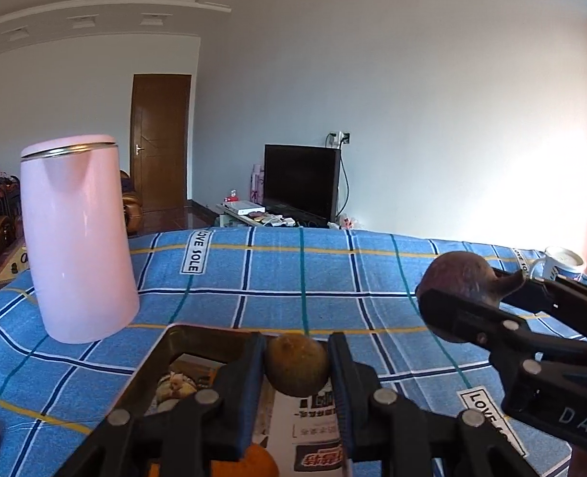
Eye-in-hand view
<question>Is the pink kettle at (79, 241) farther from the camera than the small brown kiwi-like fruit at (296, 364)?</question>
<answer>Yes.</answer>
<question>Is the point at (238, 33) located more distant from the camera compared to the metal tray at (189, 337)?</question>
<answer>Yes.</answer>
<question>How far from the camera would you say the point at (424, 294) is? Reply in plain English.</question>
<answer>Approximately 132 mm.</answer>
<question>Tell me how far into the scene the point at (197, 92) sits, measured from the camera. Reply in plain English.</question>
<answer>Close to 3843 mm.</answer>
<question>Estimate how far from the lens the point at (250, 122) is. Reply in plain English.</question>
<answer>It's about 2689 mm away.</answer>
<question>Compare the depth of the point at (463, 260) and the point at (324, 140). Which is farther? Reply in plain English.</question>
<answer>It's the point at (324, 140).</answer>
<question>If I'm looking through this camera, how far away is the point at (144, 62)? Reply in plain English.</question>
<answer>That's 3280 mm.</answer>
